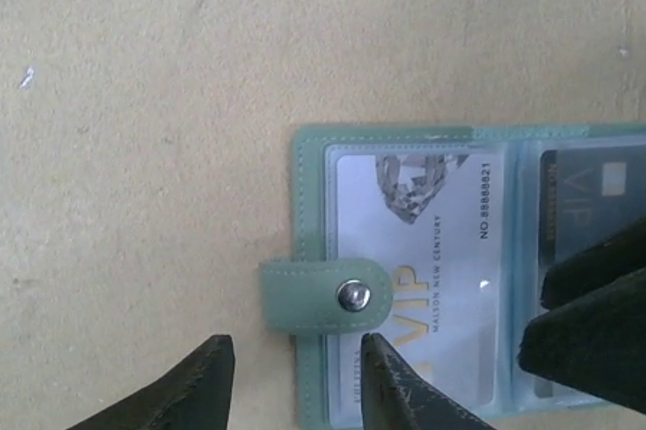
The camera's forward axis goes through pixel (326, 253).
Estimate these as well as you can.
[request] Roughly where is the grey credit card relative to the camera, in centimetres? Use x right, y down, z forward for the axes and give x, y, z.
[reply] (9.0, -2.1, 18.3)
